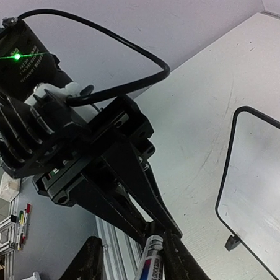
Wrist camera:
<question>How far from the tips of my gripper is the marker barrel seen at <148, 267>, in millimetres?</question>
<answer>26 mm</answer>
